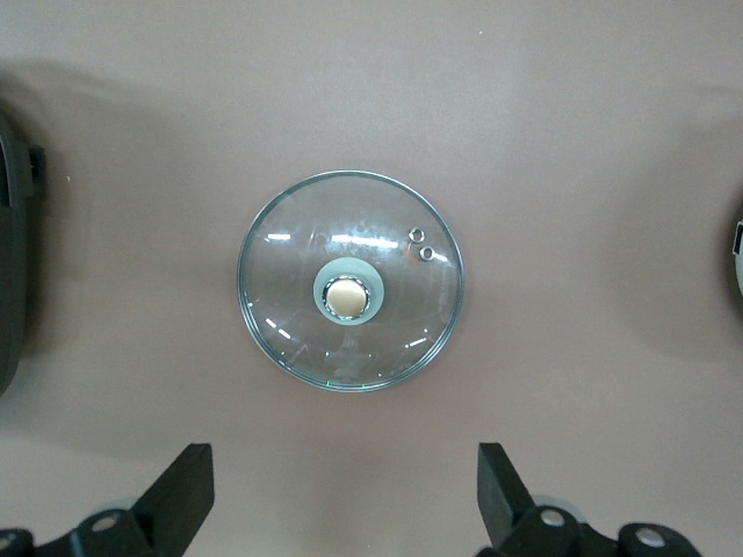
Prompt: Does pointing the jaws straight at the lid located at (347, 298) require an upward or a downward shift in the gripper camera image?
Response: Move up in the image.

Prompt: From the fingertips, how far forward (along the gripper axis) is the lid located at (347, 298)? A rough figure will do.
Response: Roughly 26 centimetres.

